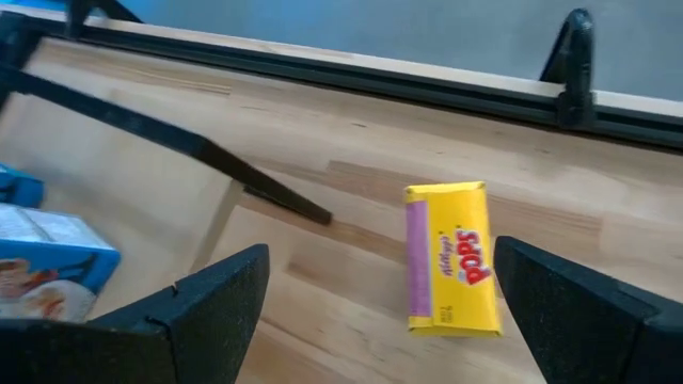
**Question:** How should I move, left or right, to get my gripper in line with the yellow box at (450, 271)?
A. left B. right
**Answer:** B

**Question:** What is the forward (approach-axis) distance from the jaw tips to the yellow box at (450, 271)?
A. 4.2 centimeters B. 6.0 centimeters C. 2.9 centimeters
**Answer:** A

